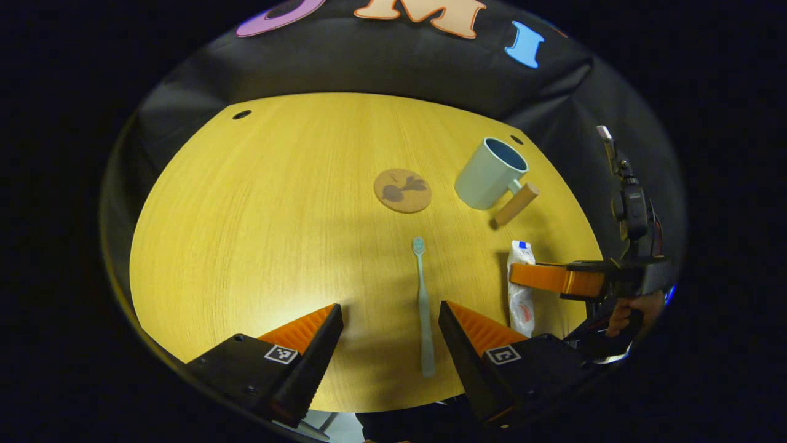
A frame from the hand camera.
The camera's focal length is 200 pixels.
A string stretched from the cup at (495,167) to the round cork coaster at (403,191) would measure 13.1 centimetres.
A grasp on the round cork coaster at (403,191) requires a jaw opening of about 8.2 centimetres.
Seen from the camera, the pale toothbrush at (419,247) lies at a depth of 22.5 centimetres.
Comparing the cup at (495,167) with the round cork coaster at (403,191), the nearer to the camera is the cup.
